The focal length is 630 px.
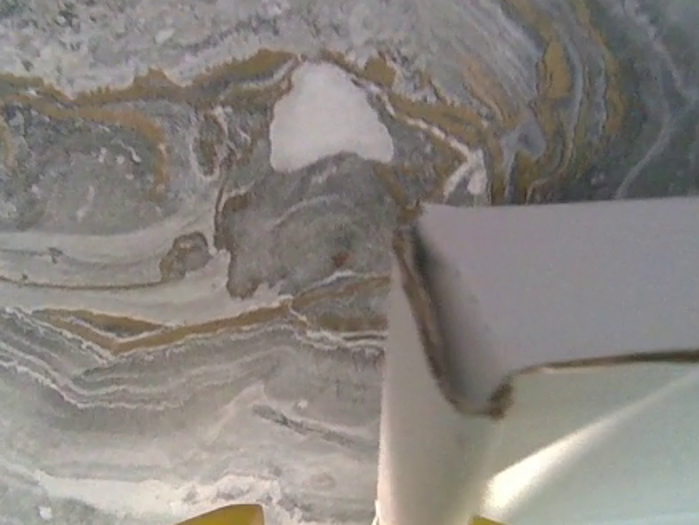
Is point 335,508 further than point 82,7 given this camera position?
Yes

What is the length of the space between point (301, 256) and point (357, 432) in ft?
0.119

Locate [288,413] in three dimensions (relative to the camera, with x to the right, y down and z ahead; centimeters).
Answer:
(-1.2, 2.9, 11.8)

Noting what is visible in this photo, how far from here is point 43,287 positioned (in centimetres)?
10.7

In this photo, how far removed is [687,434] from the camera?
0.127 metres

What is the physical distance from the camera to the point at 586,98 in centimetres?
11.6

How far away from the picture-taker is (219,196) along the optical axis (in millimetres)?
109

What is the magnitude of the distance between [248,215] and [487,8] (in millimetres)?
54

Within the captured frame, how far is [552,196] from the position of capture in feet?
0.388

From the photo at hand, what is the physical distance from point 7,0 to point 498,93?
83mm

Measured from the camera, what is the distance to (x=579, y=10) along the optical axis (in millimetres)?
113

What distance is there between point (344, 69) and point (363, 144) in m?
0.013

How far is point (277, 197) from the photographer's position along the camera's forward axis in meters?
0.111

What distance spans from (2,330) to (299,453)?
59 millimetres

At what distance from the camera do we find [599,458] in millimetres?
125

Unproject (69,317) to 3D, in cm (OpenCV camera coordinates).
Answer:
(-5.0, 1.0, 10.9)

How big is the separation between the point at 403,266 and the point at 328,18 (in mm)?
44

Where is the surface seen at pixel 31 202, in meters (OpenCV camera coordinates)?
(-0.054, -0.010, 0.105)

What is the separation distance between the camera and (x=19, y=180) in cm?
10.4
